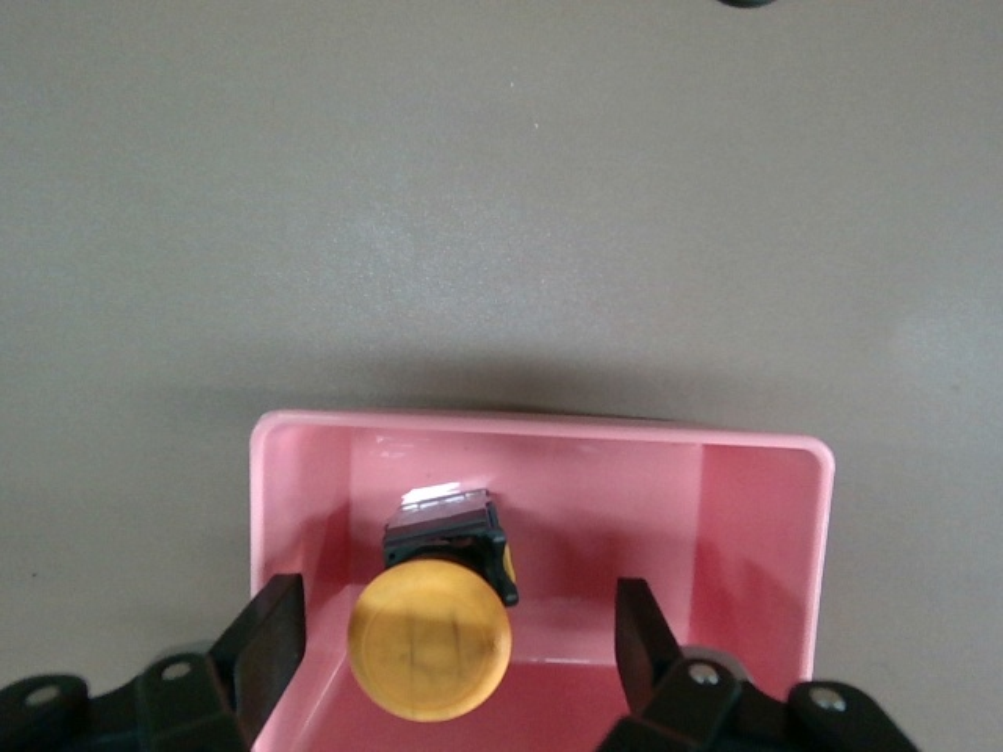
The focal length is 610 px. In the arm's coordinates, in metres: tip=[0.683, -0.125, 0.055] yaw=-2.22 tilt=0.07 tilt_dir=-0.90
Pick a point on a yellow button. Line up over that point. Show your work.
Yellow button: pixel (430, 633)
Going straight down, the gripper lands at: (465, 599)
Gap right in the image ≈ -0.007 m
Gap up in the image ≈ 0.002 m
Image right, in the arm's axes = (cos(yaw), sin(yaw)) = (cos(-2.22), sin(-2.22)) = (-0.605, -0.797)
Image up, in the arm's axes = (-sin(yaw), cos(yaw)) = (0.797, -0.605)
Move = gap right · image right + gap up · image up = -0.007 · (-0.605, -0.797) + 0.002 · (0.797, -0.605) = (0.006, 0.004) m
Target = tip + move = (0.683, -0.125) + (0.006, 0.004) = (0.689, -0.121) m
Distance to move = √(0.006² + 0.004²) = 0.007 m
Lined up already (within 0.02 m)? 0.007 < 0.02, so yes
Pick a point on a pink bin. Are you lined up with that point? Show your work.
Pink bin: pixel (715, 516)
Going straight down, the gripper lands at: (465, 599)
Gap right in the image ≈ 0.084 m
Gap up in the image ≈ 0.010 m
Image right, in the arm's axes = (cos(yaw), sin(yaw)) = (cos(-2.22), sin(-2.22)) = (-0.605, -0.797)
Image up, in the arm's axes = (-sin(yaw), cos(yaw)) = (0.797, -0.605)
Move = gap right · image right + gap up · image up = 0.084 · (-0.605, -0.797) + 0.010 · (0.797, -0.605) = (-0.043, -0.073) m
Target = tip + move = (0.683, -0.125) + (-0.043, -0.073) = (0.640, -0.198) m
Distance to move = √((-0.043)² + (-0.073)²) = 0.085 m
Lined up (within 0.02 m)? 0.085 ≥ 0.02, so no
